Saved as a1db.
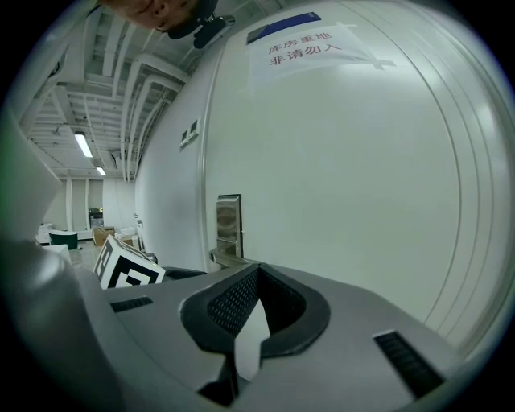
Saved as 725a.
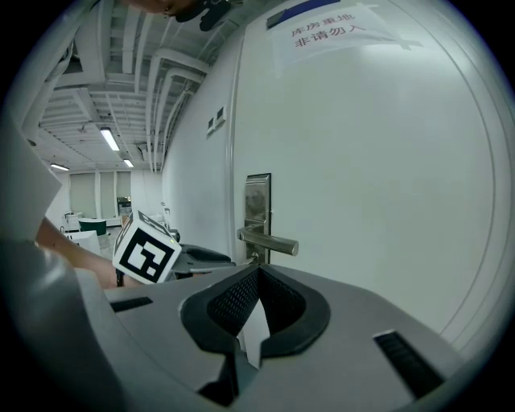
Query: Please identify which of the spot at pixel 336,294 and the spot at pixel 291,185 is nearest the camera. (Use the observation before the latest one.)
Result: the spot at pixel 336,294
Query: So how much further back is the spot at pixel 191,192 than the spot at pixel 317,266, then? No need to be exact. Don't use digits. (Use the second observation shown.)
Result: sixty-nine centimetres
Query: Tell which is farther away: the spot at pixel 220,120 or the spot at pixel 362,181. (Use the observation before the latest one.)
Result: the spot at pixel 220,120
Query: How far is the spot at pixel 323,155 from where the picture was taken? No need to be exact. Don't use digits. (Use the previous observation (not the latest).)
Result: eighteen centimetres
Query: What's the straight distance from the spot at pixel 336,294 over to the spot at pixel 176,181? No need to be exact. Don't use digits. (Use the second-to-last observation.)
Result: eighty centimetres
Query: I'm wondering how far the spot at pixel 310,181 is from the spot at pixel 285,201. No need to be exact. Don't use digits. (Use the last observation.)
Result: six centimetres
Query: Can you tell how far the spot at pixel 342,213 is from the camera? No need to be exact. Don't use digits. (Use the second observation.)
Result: seventeen centimetres
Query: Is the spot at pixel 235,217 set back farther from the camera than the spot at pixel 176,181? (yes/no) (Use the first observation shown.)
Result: no
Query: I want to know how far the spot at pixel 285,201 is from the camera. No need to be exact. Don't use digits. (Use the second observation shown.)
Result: twenty-four centimetres
